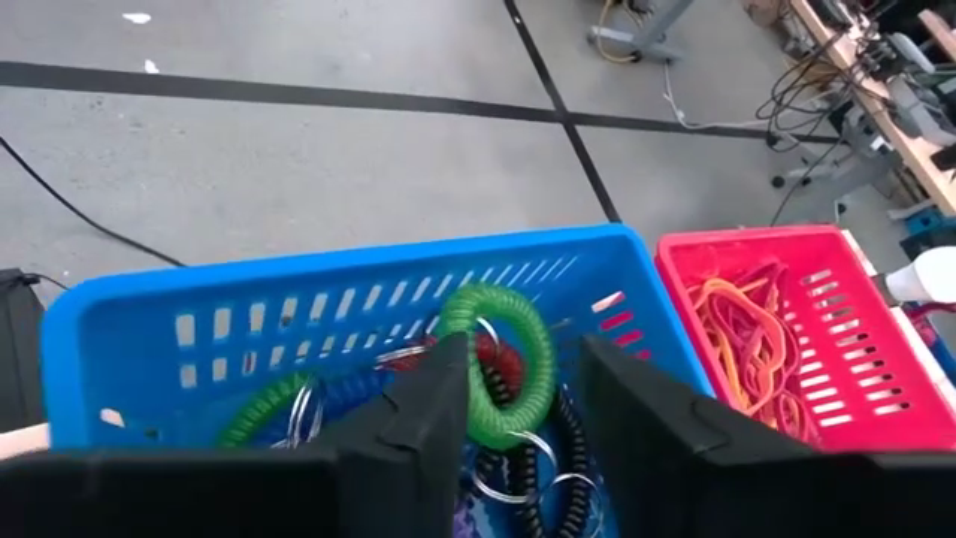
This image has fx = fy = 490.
[request] Toward the red basket at (877, 405): must the green coil at (486, 301) shift left or right in the frame?
[reply] right
[request] Is the green coil at (486, 301) down or up from the red basket at (877, 405) as it appears in the image?
[reply] up
